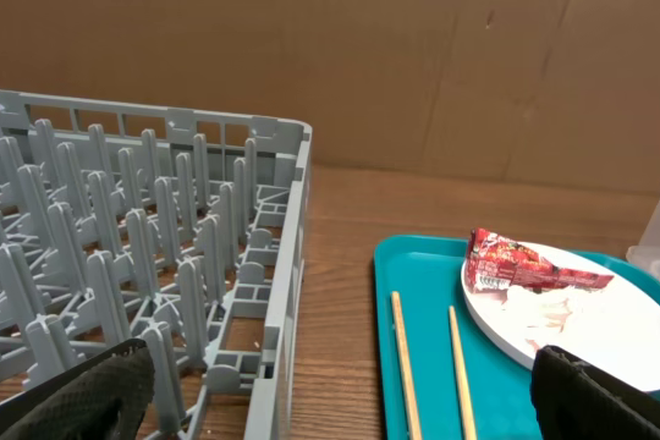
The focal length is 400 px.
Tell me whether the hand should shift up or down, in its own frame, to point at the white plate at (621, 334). down
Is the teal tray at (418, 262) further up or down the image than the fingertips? up
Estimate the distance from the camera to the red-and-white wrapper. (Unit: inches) 14.7 inches
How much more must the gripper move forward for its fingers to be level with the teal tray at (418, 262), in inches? 11.2 inches
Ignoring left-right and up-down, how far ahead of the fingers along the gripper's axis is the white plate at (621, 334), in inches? 7.8 inches
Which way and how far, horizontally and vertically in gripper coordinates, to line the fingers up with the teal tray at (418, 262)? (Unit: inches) right 3.0 inches and down 5.9 inches
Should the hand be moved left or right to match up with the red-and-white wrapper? right
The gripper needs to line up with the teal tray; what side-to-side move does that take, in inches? right 3.0 inches
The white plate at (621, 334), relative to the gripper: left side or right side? right
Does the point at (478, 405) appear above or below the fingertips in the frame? below
